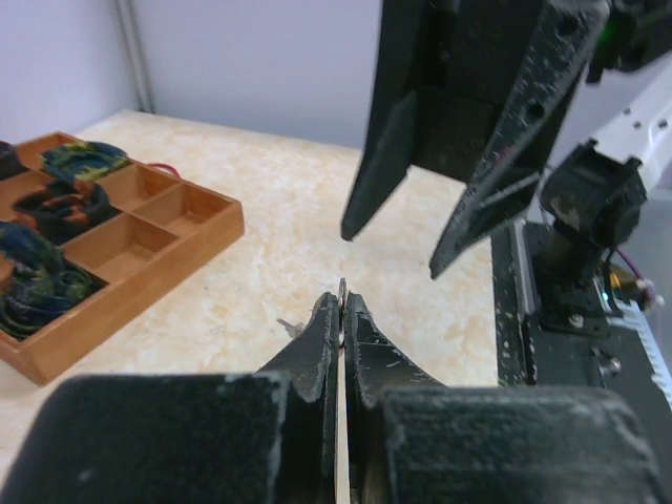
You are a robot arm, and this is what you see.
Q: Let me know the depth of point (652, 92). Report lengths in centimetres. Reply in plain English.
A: The distance from the camera to point (652, 92) is 38.7cm.
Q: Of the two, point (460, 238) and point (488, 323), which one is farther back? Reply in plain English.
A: Comparing how far point (460, 238) and point (488, 323) are from the camera, the farther is point (488, 323).
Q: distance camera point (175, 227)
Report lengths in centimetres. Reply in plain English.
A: Relative to the camera, point (175, 227) sits at a depth of 50.8cm.
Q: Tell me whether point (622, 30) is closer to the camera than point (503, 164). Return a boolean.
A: False
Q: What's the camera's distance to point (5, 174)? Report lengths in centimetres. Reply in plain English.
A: Point (5, 174) appears at a camera distance of 48.4cm.
